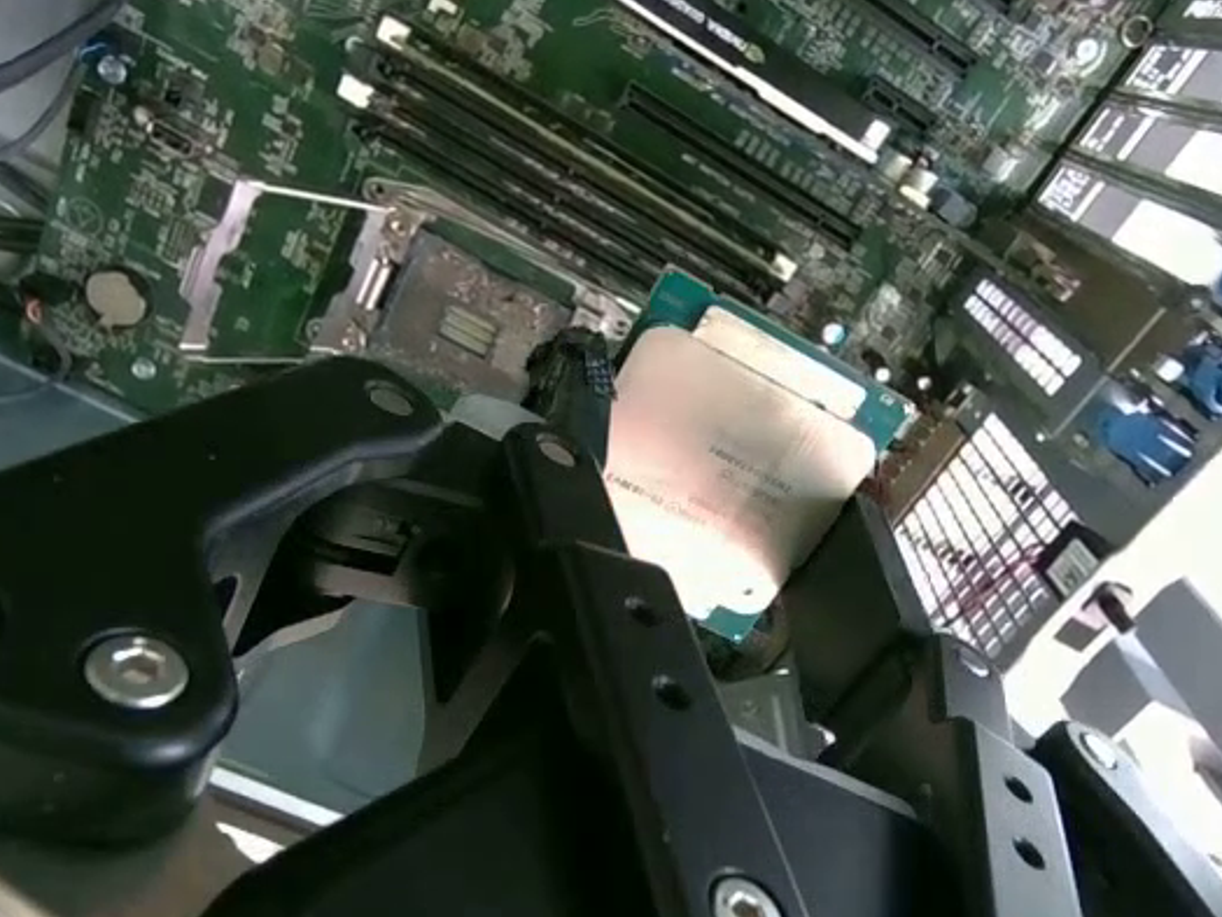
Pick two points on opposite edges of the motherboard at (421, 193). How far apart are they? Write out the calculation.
True size ≈ 33.0 cm
Opposite edges: (57, 193), (1027, 193)
Apparent size = 1027 - 57 = 970 px
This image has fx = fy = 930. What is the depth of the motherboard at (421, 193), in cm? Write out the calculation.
Depth = focal length × true size / apparent size = 930 × 33.0 / 970 = 31.6 cm
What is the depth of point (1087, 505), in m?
0.23
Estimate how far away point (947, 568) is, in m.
0.29
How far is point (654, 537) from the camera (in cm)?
15.8
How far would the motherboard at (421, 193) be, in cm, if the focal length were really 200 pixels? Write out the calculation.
Depth = focal length × true size / apparent size = 200 × 33.0 / 970 = 6.8 cm
